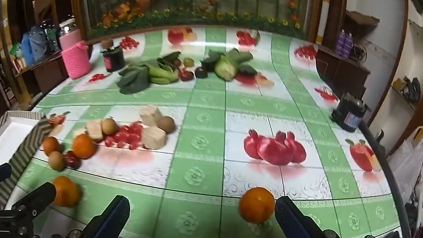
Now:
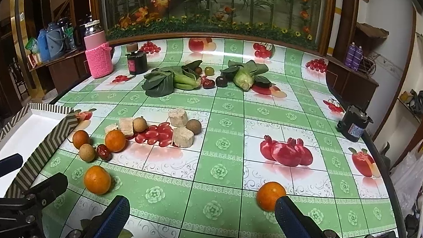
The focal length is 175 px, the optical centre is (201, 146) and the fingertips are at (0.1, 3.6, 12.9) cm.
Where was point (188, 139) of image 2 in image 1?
[158, 140]
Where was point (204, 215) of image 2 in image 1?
[177, 230]
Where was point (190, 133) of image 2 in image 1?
[161, 132]
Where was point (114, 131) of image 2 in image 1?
[80, 135]
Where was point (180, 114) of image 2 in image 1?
[152, 111]
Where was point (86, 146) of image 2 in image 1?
[55, 154]
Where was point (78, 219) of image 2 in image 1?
[49, 234]
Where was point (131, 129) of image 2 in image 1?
[99, 132]
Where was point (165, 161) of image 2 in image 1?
[135, 166]
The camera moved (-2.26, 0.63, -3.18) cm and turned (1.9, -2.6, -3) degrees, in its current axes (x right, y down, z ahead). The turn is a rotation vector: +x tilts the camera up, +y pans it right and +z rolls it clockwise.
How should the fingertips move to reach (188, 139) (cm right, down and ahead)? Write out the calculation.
Same point in image 1: (158, 140)
Lens distortion: small
Without the rotation = (158, 140) rotated by (-1.9, 2.6, 3) degrees = (167, 144)
Shift in x = 167 - 188 = -21 px
Pixels from centre = 167 - 201 = -34 px
Depth = (focal length · move right - pixels from centre · move ahead) / shift = (175 · (-2.26) - (-34) · (-3.18)) / (-21) = (-395.5 - 108.12) / (-21) = -503.62 / (-21) = 24.0 cm
Right of the camera = (x - centre x) · depth / focal length = (188 - 201) · 24.0 / 175 = -1.8 cm
Down from the camera = (y - centre y) · depth / focal length = (139 - 146) · 24.0 / 175 = -1.0 cm
From the fingertips = (right, down, depth) - fingertips = (-1.8, -1.0, 24.0) - (0.1, 3.6, 12.9) = (-1.9, -4.6, 11.1) cm
Between the fingers? no
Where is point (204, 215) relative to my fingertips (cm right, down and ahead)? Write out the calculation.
Same point in image 1: (177, 230)
Lens distortion: too large to triangulate
Depth ≈ 17.3 cm
Right of the camera ≈ 0.4 cm
Down from the camera ≈ 7.2 cm
From the fingertips = (right, down, depth) - fingertips = (0.4, 7.2, 17.3) - (0.1, 3.6, 12.9) = (0.3, 3.6, 4.4) cm
Between the fingers? no
